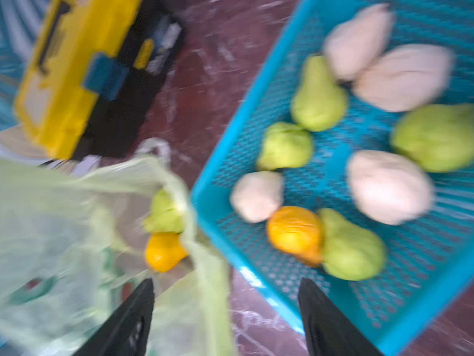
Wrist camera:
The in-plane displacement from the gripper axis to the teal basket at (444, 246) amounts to 21.8 cm to the right and 6.1 cm down.
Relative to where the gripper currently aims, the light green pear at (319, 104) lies 12.1 cm to the right and 4.9 cm up.
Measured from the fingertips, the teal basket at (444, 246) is 24.3 cm away.
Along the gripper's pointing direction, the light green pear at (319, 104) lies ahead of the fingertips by 20.8 cm.
